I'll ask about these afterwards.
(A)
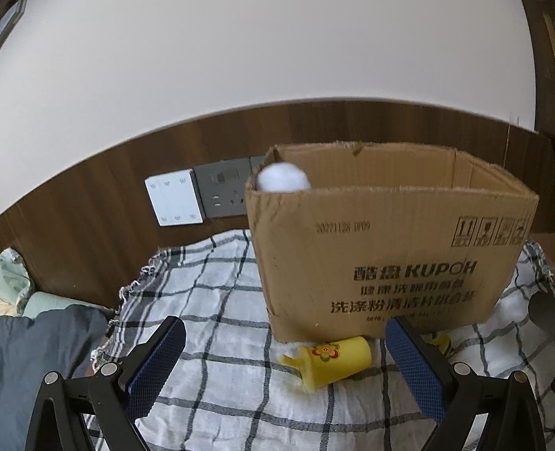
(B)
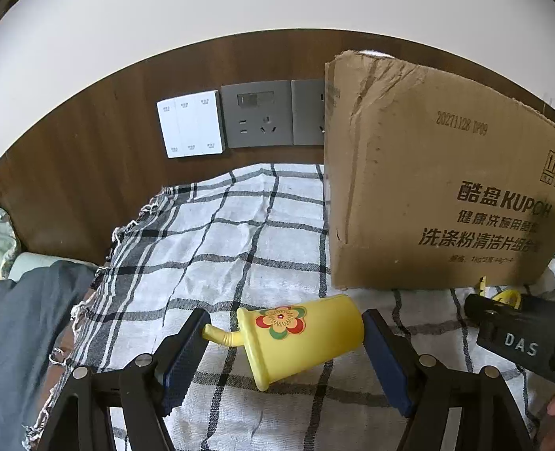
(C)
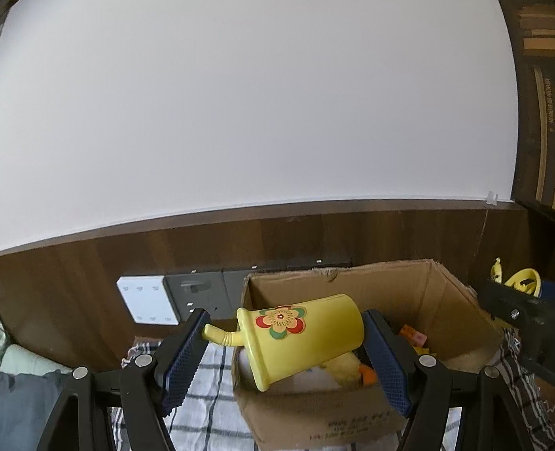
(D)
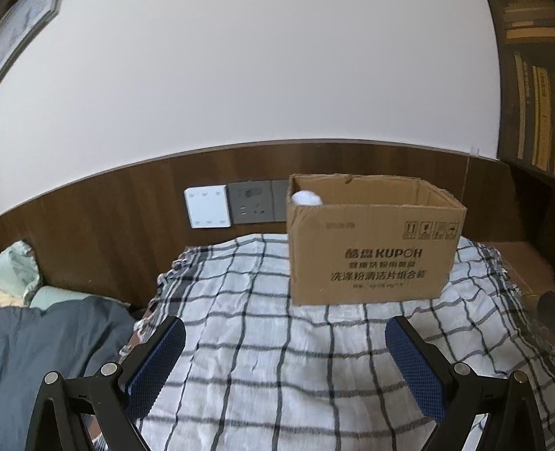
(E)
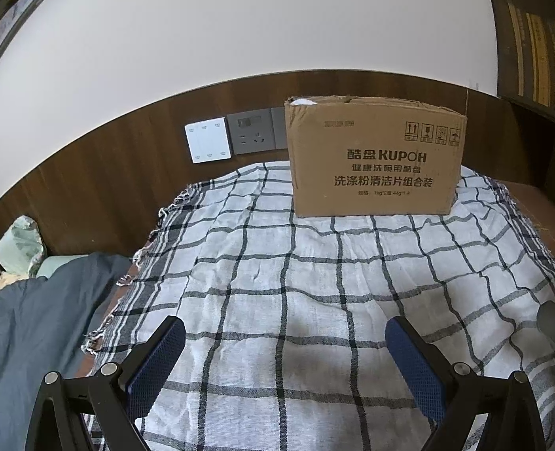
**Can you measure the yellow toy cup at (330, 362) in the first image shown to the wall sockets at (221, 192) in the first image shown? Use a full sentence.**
The distance of the yellow toy cup at (330, 362) in the first image shown from the wall sockets at (221, 192) in the first image shown is about 27.4 centimeters.

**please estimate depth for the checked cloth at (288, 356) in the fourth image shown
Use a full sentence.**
The image puts the checked cloth at (288, 356) in the fourth image shown at a depth of 25.9 centimeters.

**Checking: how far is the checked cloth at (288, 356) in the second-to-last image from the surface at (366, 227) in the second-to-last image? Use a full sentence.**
The checked cloth at (288, 356) in the second-to-last image and the surface at (366, 227) in the second-to-last image sit about 17.8 centimeters from each other.

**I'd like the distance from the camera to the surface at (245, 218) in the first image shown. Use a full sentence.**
The camera's distance to the surface at (245, 218) in the first image shown comes out to 37.7 centimeters.

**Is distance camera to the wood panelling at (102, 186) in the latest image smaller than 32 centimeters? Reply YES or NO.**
NO

